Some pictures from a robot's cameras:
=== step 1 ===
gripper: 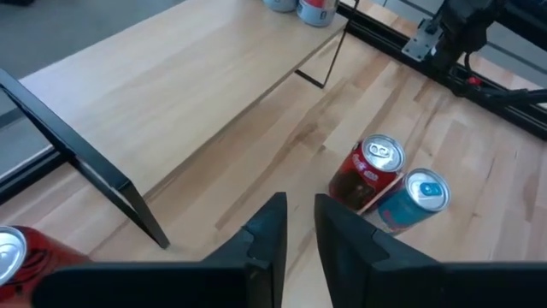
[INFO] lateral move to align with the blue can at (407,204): Right: 0.134 m
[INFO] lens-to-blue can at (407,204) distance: 0.303 m
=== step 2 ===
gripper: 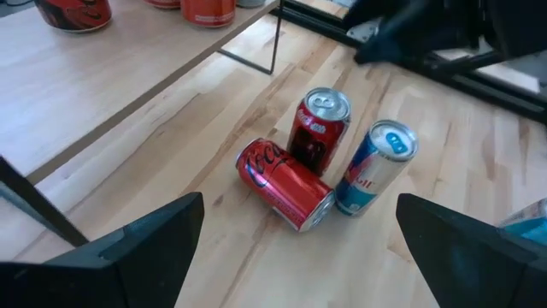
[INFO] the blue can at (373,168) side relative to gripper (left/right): Right
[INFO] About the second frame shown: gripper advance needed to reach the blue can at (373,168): 0.173 m
